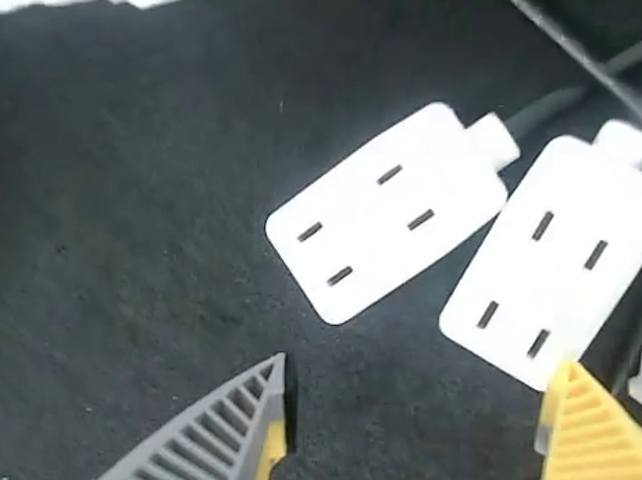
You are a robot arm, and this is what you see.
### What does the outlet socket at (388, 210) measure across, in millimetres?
roughly 29 millimetres

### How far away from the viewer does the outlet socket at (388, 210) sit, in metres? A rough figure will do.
0.13 metres from the camera.

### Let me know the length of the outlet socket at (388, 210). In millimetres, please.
I'd put the outlet socket at (388, 210) at 54 millimetres.

